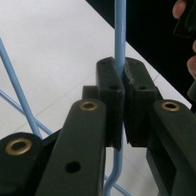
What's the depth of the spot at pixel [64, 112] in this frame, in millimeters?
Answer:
approx. 296 millimeters
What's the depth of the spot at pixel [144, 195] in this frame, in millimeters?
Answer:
approx. 291 millimeters
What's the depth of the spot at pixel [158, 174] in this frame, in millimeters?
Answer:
approx. 77 millimeters
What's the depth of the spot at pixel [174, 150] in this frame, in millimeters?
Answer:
approx. 63 millimeters
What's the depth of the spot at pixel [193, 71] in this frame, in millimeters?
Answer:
approx. 193 millimeters
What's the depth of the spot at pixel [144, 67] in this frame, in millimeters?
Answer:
approx. 107 millimeters
